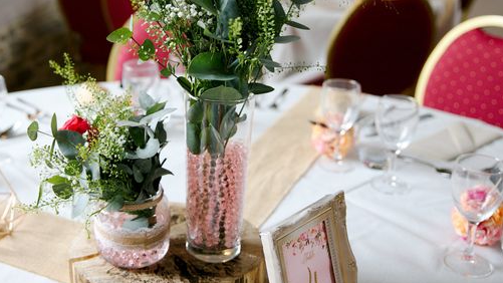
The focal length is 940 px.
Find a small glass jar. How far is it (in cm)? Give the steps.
Position in the image: (135, 233)
Edges: (99, 251), (169, 214)
Apparent span = sqrt((169 - 99)^2 + (251 - 214)^2) = 79 px
Physical span: about 10.8 cm
Depth = focal length * physical span / apparent span = 940 * 10.8 / 79 = 128.5 cm
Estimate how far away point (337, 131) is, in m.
1.740
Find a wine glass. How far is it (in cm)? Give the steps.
Position in the image: (475, 206)
Edges: (467, 276), (481, 155)
Apparent span = sqrt((481 - 467)^2 + (276 - 155)^2) = 122 px
Physical span: about 18.4 cm
Depth = focal length * physical span / apparent span = 940 * 18.4 / 122 = 141.8 cm
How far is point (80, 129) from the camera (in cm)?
128.1
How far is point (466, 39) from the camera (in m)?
2.126
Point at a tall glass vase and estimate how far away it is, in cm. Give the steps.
Position in the image: (217, 176)
Edges: (213, 262), (219, 101)
Apparent span = sqrt((219 - 213)^2 + (262 - 101)^2) = 161 px
Physical span: about 22.0 cm
Depth = focal length * physical span / apparent span = 940 * 22.0 / 161 = 128.4 cm
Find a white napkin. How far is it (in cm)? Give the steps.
Position in the image: (452, 142)
Edges: (405, 153), (498, 132)
Apparent span = sqrt((498 - 405)^2 + (153 - 132)^2) = 95 px
Physical span: about 18.2 cm
Depth = focal length * physical span / apparent span = 940 * 18.2 / 95 = 180.1 cm
